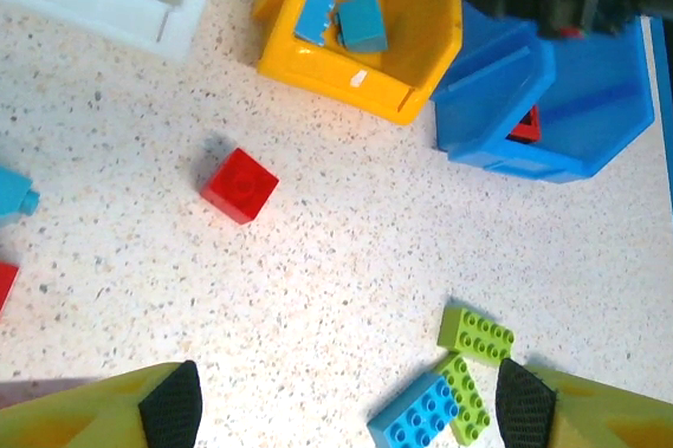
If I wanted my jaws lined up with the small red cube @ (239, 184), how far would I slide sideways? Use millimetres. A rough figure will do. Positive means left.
+64
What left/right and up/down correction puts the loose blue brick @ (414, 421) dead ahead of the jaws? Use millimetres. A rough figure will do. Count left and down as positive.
[-44, +190]
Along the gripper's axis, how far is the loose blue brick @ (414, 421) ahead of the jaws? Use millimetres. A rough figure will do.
148
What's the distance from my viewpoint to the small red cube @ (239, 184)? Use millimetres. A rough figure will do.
263
